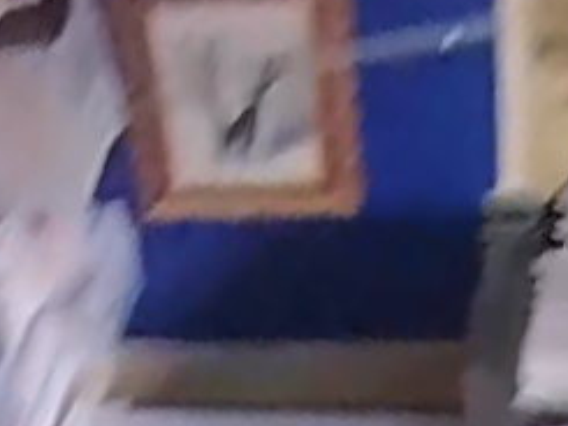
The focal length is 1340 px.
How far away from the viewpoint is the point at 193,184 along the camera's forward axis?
0.728 meters

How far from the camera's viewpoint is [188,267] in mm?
754

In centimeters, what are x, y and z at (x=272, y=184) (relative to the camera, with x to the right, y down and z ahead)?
(-0.6, -1.6, 72.5)

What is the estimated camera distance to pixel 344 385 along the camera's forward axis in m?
0.742

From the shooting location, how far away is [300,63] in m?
0.693

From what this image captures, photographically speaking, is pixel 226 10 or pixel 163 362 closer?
pixel 226 10

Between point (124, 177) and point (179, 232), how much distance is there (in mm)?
45

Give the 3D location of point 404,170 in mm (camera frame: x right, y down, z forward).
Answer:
(64, -23, 710)

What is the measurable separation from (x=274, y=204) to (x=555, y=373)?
248mm

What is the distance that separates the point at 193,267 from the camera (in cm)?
75.5

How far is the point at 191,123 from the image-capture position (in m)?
0.710

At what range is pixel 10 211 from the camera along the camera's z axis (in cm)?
61.9

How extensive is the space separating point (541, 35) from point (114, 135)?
21.9 centimetres

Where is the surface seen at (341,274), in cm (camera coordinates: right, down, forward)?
(3.2, 3.4, 74.6)

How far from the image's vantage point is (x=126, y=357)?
0.738 meters

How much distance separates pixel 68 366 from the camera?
0.648m

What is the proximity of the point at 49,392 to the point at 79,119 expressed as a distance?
134 millimetres

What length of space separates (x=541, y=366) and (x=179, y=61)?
0.267 m
